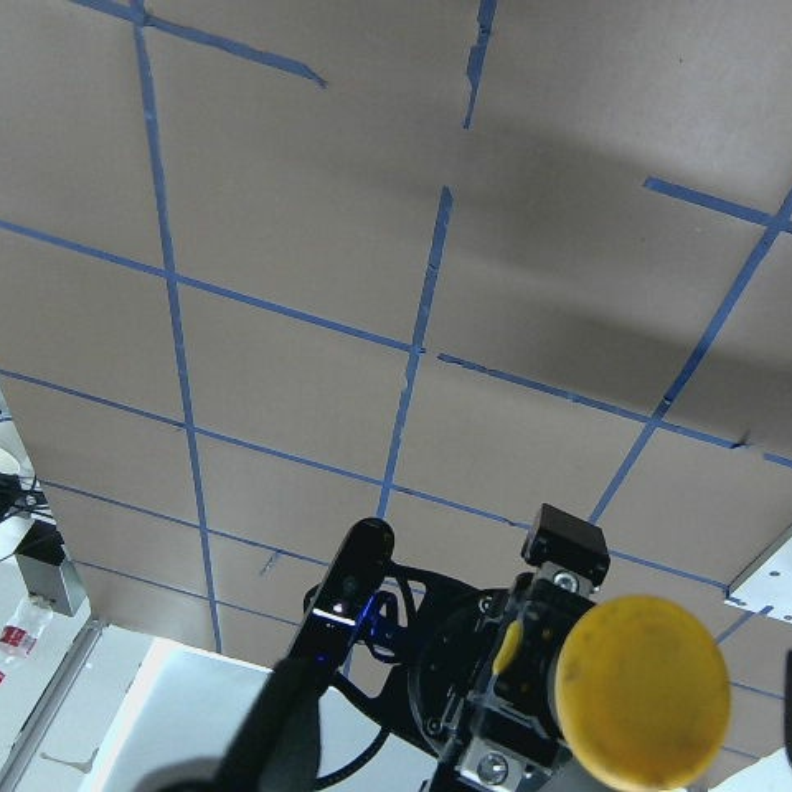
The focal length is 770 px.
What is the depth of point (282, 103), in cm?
56.9
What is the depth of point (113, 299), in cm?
76.6
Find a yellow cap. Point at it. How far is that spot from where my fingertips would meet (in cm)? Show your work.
Where the fingertips would meet: pixel (546, 672), depth ~ 16.0 cm
Yellow cap: pixel (642, 680), depth ~ 16.4 cm
Ahead = object depth - fingertip depth = 16.4 - 16.0 = 0.4 cm
Right of the fingertips ~ 2.1 cm
Down from the fingertips ~ 0.3 cm
Distance = sqrt(ahead**2 + right**2 + down**2) = sqrt(0.4**2 + 2.1**2 + 0.3**2) = 2.2 cm
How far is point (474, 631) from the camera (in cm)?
32.4
